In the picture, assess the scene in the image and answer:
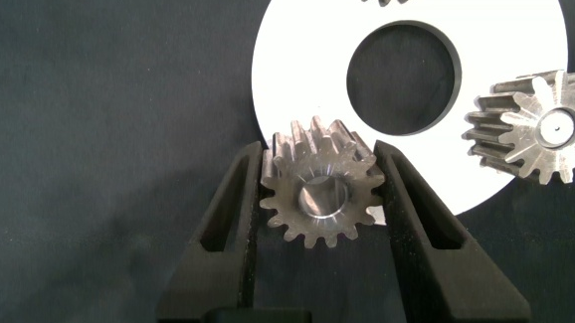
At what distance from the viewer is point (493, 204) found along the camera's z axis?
0.155 meters

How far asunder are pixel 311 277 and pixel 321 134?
96 mm

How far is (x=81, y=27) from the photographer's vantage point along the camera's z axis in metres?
0.158

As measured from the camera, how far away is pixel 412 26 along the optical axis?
0.143 m

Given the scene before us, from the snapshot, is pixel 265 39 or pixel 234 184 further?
pixel 265 39

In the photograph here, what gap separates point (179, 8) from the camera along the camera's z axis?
0.152 meters

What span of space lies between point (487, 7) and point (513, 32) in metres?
0.015

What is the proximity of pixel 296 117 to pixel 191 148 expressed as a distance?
5.6cm

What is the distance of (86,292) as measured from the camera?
7.21 inches

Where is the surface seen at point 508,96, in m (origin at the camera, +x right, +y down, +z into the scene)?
(0.080, -0.023, 0.116)

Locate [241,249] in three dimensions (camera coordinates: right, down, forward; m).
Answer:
(-0.011, 0.021, 0.076)

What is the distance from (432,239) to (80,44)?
0.178 meters

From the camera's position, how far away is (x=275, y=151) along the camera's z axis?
11.2 centimetres

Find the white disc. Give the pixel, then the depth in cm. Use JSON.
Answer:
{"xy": [292, 62], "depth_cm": 14.5}

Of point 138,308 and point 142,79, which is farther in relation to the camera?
point 138,308

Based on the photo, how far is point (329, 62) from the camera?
0.144 meters

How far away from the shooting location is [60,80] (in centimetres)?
16.3

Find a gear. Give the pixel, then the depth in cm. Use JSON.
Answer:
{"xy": [319, 195], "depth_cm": 11.0}

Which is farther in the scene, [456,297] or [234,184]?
[234,184]
